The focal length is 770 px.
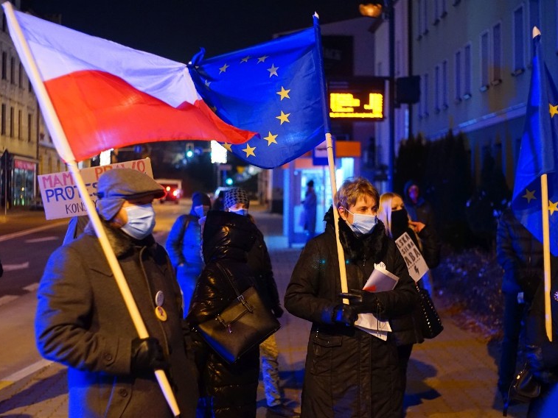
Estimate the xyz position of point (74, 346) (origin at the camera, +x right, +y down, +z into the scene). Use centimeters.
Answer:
(-82, 55, 311)

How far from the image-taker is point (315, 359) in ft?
14.2

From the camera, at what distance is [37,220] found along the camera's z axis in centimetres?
4010

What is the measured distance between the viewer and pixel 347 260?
4.37 metres

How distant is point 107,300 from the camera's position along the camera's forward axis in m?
3.30

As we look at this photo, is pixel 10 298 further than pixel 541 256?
Yes

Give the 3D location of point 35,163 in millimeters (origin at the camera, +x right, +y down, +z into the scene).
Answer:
(-17936, -3397, 56904)

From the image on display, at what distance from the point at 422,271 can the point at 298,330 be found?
13.7 ft

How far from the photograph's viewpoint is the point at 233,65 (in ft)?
17.6

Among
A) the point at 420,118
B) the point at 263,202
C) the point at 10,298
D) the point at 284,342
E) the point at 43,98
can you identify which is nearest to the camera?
the point at 43,98

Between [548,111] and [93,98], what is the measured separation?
3095 millimetres

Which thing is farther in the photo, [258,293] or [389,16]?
[389,16]

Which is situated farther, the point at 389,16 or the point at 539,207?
the point at 389,16

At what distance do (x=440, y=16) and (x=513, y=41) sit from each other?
820cm

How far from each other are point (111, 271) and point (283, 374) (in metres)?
4.84

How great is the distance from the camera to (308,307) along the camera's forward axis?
4.26 meters

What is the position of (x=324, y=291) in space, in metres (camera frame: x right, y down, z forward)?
(0.26, 0.47, 4.38)

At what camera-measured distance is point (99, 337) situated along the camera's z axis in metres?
3.18

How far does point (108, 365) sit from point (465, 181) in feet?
58.4

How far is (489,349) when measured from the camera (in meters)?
8.88

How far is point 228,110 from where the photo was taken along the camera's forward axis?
531 centimetres

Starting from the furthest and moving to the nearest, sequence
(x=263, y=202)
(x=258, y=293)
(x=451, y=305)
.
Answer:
1. (x=263, y=202)
2. (x=451, y=305)
3. (x=258, y=293)

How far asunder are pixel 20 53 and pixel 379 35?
39.1 m
